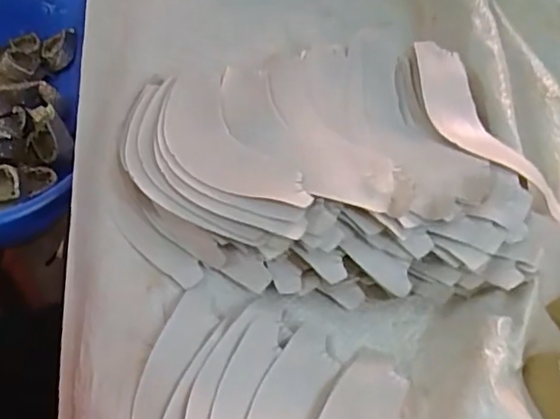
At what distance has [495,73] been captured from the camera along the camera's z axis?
37.2 cm

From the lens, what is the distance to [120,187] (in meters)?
0.320

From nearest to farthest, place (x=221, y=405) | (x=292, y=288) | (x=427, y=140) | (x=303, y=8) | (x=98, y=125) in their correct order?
(x=221, y=405) < (x=292, y=288) < (x=427, y=140) < (x=98, y=125) < (x=303, y=8)

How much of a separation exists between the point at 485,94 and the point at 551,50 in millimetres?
105

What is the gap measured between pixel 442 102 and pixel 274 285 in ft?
0.455

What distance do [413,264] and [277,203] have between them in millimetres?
79

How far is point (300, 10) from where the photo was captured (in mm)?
446

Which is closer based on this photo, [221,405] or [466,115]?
[221,405]

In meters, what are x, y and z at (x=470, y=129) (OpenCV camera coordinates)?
(0.100, -0.044, 0.328)

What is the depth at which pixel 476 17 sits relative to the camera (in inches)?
15.59

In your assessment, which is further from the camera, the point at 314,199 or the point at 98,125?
the point at 98,125

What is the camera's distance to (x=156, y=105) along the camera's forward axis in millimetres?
338

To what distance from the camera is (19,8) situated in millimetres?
778

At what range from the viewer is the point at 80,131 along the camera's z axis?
0.372 metres

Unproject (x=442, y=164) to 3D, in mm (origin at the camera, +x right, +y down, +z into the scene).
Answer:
(82, -24, 313)

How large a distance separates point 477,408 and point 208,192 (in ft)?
0.506

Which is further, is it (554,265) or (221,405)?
(554,265)

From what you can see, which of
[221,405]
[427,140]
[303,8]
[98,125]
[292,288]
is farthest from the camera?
[303,8]

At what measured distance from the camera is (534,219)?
310mm

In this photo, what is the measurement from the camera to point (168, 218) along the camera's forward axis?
0.990 feet

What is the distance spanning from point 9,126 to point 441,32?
1.353 ft

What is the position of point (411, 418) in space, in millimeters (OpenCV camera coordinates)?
(57, 94, 276)
